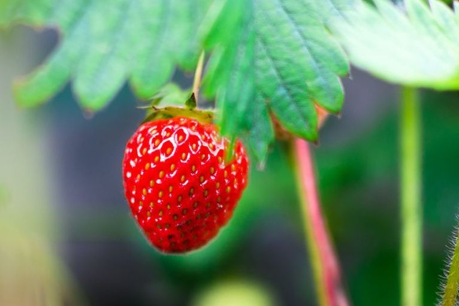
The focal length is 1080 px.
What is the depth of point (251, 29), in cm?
14.5
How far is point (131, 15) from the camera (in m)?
0.144
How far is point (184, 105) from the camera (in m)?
0.165
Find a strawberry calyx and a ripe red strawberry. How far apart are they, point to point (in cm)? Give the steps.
Strawberry calyx: at (180, 112), depth ≈ 16.6 cm
Ripe red strawberry: at (182, 182), depth ≈ 16.1 cm
Gap in the image plane ≈ 1.1 cm
Depth gap = 16.6 - 16.1 = 0.5 cm
Distance = √(gap in the image plane² + depth gap²) = √(1.1² + 0.5²) = 1.2 cm
